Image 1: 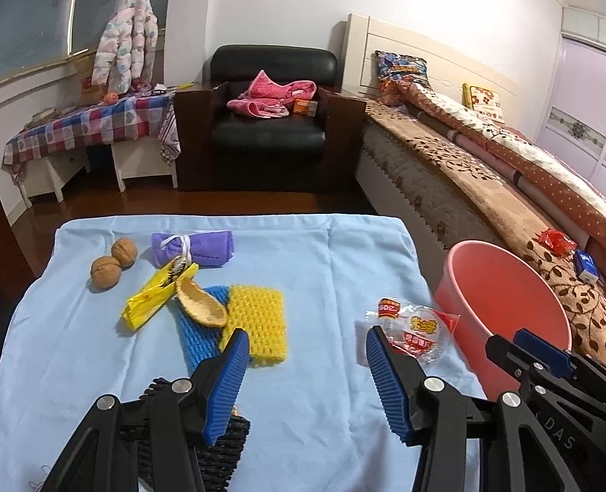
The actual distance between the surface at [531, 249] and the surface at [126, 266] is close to 28 inches.
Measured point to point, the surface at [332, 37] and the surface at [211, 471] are 84 inches apart.
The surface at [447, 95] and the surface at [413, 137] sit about 49 inches from each other.
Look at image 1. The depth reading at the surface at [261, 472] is 6 inches.
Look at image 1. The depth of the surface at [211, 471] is 5 inches.
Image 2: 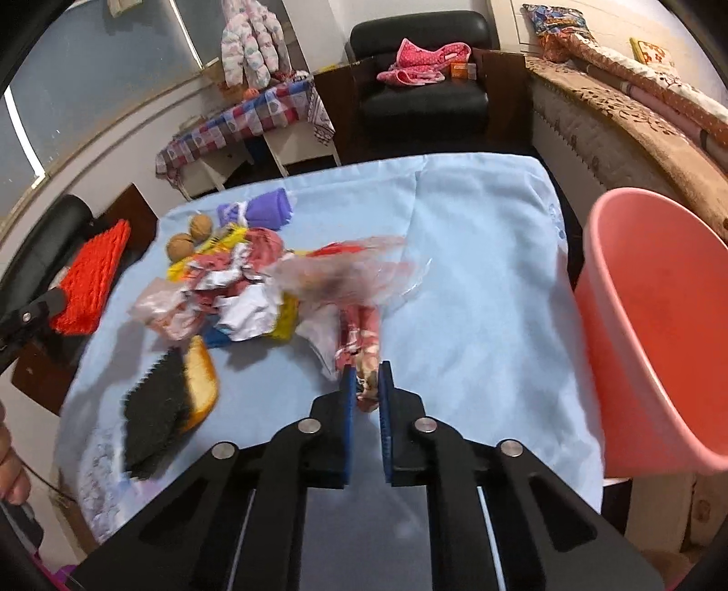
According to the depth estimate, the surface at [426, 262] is 8 inches from the camera.
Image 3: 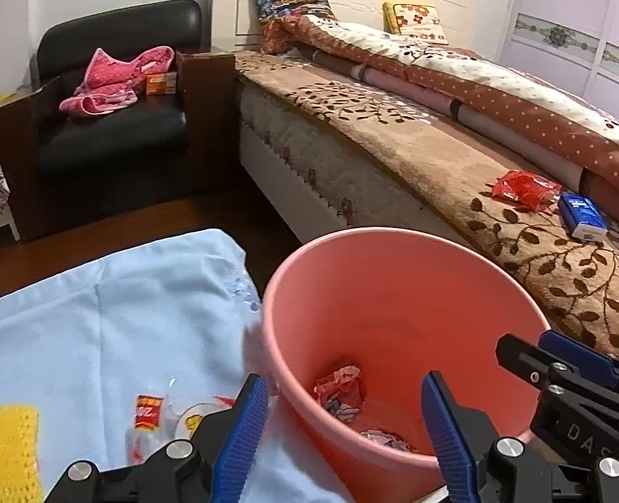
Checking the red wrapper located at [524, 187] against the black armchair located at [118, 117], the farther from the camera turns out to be the black armchair.
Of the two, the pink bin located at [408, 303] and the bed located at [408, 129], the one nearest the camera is the pink bin.
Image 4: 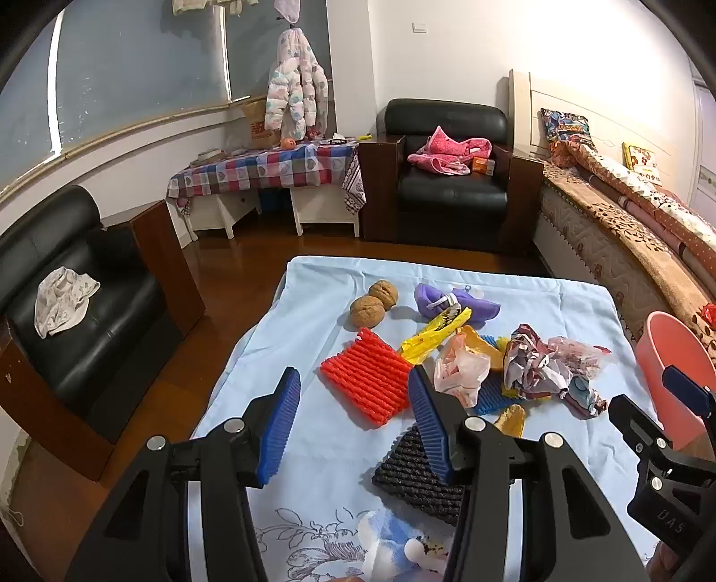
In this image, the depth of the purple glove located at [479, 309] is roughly 12 inches.
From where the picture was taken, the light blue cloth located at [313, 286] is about 14 inches away.
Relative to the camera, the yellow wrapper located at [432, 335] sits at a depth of 10 inches.
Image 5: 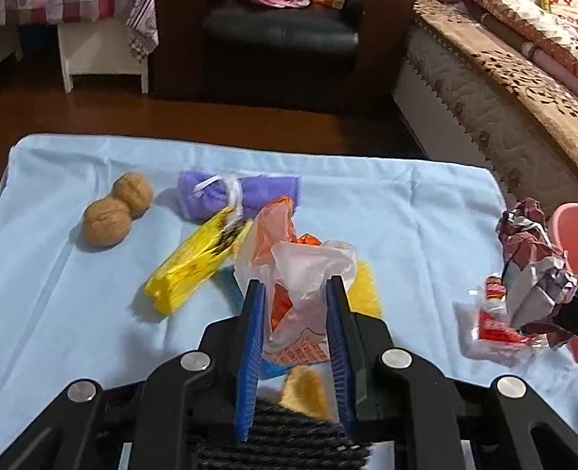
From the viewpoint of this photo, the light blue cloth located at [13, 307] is 8 inches away.
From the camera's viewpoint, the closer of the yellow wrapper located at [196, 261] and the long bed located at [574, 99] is the yellow wrapper.
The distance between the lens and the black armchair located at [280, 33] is 46 inches.
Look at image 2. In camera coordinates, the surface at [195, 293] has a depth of 6 inches.
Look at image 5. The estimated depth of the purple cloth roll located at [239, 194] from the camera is 12 inches.
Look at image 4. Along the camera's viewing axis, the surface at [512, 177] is 42 inches out.
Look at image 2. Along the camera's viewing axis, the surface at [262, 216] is 10 inches out.
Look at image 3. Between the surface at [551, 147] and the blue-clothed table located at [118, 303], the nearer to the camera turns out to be the blue-clothed table located at [118, 303].
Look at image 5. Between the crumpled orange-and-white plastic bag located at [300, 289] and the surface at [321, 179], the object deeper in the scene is the surface at [321, 179].
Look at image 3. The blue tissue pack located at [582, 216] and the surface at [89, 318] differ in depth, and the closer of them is the surface at [89, 318].
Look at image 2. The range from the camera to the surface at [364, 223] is 9 inches.
